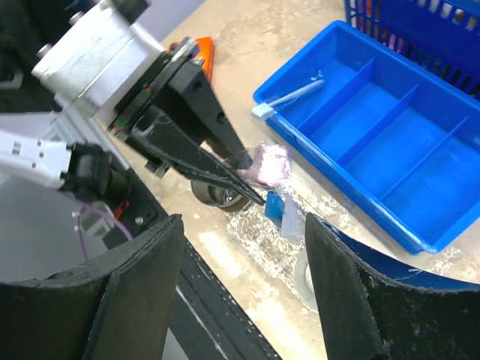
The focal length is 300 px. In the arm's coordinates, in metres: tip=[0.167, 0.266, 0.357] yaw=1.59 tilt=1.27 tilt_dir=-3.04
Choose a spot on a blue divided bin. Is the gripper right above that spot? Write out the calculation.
Blue divided bin: pixel (387, 130)
Going straight down, the gripper lands at: (305, 276)
Gap right in the image ≈ 0.152 m
Gap up in the image ≈ 0.225 m
Image right, in the arm's axes = (cos(yaw), sin(yaw)) = (cos(1.59), sin(1.59)) = (-0.019, 1.000)
Image up, in the arm's axes = (-sin(yaw), cos(yaw)) = (-1.000, -0.019)
Move = gap right * image right + gap up * image up = 0.152 * (-0.019, 1.000) + 0.225 * (-1.000, -0.019) = (-0.228, 0.148) m
Goal = tip + move = (0.167, 0.266) + (-0.228, 0.148) = (-0.061, 0.414) m
Length of the move = sqrt((-0.228)^2 + 0.148^2) = 0.272 m
Lined up (within 0.02 m)? 0.272 >= 0.02, so no
